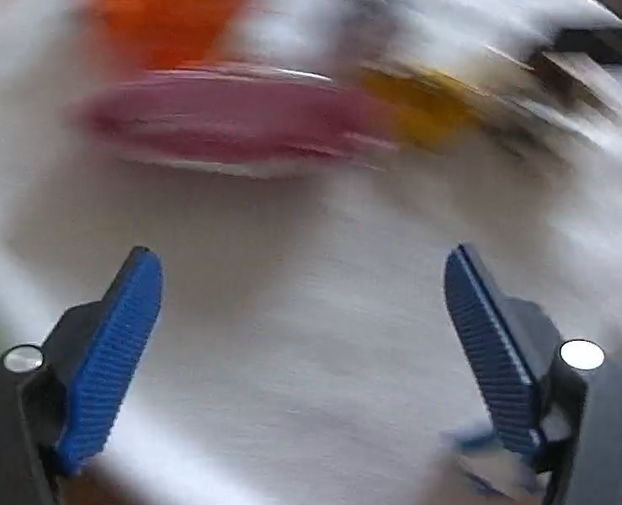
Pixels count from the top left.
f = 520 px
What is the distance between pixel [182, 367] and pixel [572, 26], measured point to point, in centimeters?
21.6 centimeters.
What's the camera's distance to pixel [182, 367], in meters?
0.222 meters.
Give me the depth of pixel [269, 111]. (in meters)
0.241 meters.
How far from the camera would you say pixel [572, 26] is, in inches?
6.7 inches.
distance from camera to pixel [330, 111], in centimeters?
24.3 centimeters.
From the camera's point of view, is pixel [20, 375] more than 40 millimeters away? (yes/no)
Yes.
